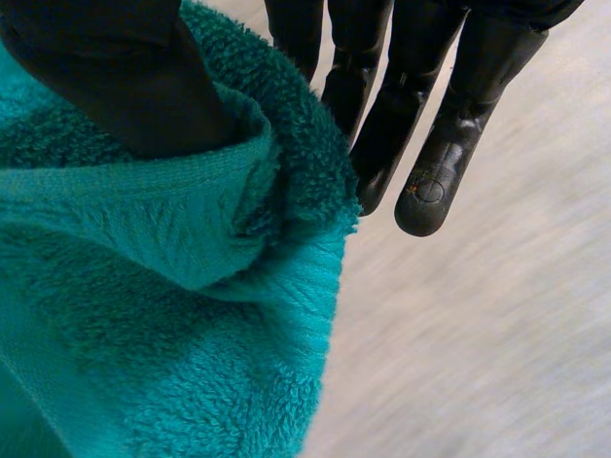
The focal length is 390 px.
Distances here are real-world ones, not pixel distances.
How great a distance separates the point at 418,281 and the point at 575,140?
0.294 m

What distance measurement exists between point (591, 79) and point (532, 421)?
1.624 ft

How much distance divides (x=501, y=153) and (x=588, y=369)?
33.5 centimetres

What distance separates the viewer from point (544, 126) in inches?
21.18

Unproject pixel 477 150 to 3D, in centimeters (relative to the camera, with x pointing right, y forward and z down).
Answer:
(24.7, 54.9, -11.3)

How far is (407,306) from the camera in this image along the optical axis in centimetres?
57.2

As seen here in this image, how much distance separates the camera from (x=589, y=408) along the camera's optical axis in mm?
553

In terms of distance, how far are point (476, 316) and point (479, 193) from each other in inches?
7.11

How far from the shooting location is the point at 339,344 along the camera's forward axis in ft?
1.922

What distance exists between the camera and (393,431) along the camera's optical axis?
0.585 metres

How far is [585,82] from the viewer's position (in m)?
0.529

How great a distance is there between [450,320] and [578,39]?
1.421 ft

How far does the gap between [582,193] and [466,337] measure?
262 millimetres

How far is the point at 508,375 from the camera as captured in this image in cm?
56.2

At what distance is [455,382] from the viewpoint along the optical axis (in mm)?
571

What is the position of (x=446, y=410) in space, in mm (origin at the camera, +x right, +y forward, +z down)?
(211, 575, 273)

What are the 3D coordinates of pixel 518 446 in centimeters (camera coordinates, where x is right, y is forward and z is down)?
(31.3, 56.6, 32.1)

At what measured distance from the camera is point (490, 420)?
56.9 centimetres
